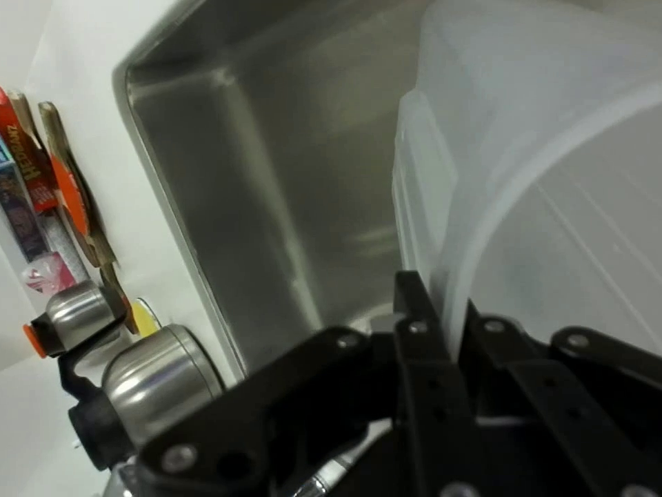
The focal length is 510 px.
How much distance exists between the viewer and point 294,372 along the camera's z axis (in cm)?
10.7

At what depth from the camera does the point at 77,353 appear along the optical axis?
67.7 centimetres

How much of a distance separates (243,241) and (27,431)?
747 mm

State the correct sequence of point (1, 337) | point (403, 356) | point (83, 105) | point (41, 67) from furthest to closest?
point (1, 337) → point (41, 67) → point (83, 105) → point (403, 356)

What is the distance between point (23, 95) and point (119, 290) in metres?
0.397

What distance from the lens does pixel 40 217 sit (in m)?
1.210

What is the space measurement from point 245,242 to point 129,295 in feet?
1.428

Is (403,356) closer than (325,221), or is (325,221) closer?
(403,356)

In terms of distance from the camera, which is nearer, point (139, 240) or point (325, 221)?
point (325, 221)

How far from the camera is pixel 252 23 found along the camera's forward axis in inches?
18.00

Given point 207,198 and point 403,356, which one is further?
point 207,198

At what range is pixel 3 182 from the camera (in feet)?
3.557

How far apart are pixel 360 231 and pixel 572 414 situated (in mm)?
501

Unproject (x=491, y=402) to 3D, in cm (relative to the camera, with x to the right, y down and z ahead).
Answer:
(3.6, 3.4, 11.2)

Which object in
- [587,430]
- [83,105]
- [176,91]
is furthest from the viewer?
[83,105]

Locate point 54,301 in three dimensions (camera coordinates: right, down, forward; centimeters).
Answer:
(-62.5, 11.9, 114.4)

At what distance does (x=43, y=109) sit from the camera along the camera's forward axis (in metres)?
0.762

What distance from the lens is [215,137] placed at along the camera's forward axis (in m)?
0.586

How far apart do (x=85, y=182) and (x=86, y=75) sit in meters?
0.309

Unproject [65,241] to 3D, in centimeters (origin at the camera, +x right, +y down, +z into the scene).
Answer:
(-67.0, -1.7, 127.6)

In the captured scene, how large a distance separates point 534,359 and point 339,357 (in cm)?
4.2

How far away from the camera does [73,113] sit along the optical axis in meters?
0.690

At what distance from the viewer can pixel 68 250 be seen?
1289mm
